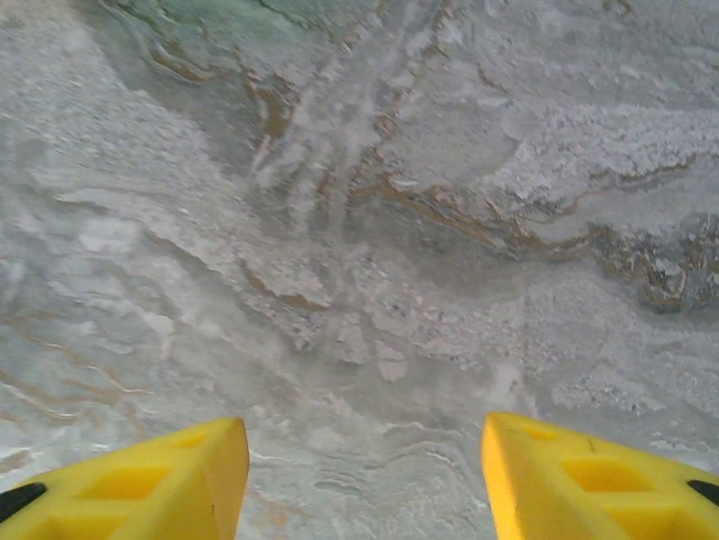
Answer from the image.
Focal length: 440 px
- I need the actual distance from the spot at pixel (x=344, y=287) to the spot at pixel (x=146, y=260), not the on-screen one.
- 8.0 cm
- How much distance separates the camera from the spot at pixel (x=344, y=287)?
- 17.9 cm
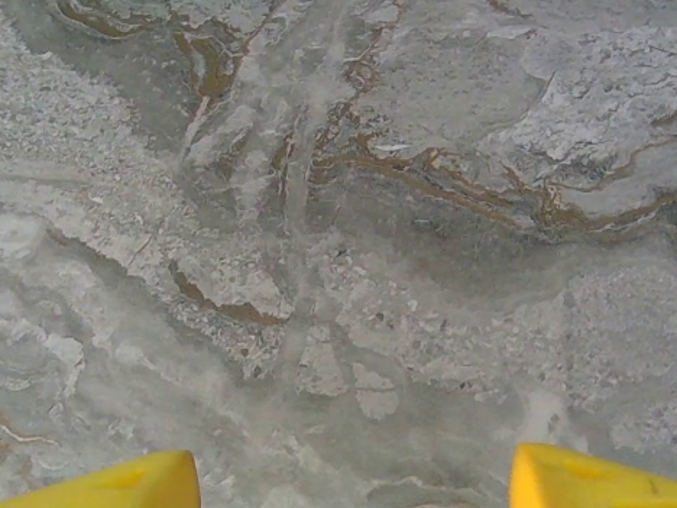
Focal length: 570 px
- I need the actual distance from the spot at pixel (x=488, y=403) to the spot at pixel (x=174, y=473), not the on-screen one.
- 10.0 cm
- How much distance separates the camera from the spot at pixel (x=167, y=132)?
- 18.5 cm
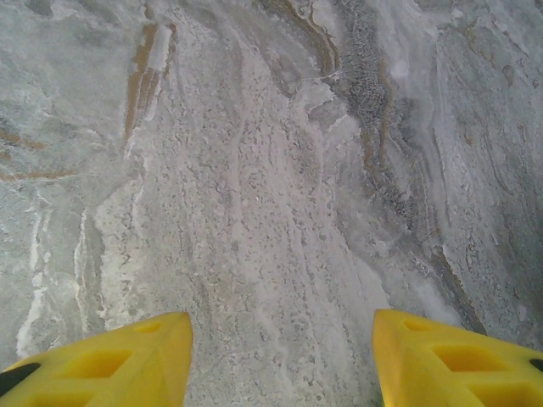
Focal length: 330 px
- I need the actual distance from the spot at pixel (x=67, y=303) to the spot at pixel (x=344, y=277), not the on-screen one.
- 11.5 cm
- How much distance separates the camera from the spot at pixel (x=293, y=52)?
- 16.0 cm
